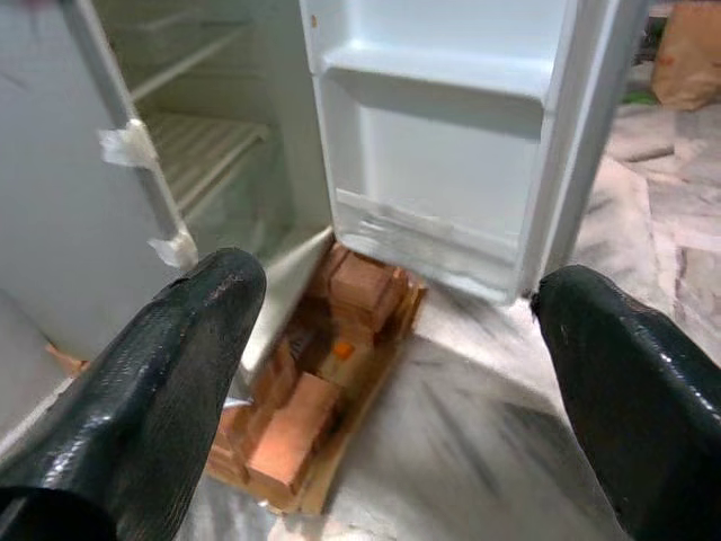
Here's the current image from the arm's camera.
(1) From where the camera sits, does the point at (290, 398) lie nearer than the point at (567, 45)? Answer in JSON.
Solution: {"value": false}
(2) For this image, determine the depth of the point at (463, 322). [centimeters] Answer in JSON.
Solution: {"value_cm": 107.9}
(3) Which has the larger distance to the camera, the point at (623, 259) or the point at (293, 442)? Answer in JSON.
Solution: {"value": "point at (623, 259)"}
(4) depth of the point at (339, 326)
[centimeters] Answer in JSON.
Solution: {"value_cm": 101.5}
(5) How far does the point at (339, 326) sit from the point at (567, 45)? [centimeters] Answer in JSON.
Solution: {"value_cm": 71.3}
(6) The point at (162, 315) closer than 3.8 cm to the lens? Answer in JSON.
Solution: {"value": false}
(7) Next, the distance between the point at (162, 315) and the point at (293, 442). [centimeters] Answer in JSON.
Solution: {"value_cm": 82.8}
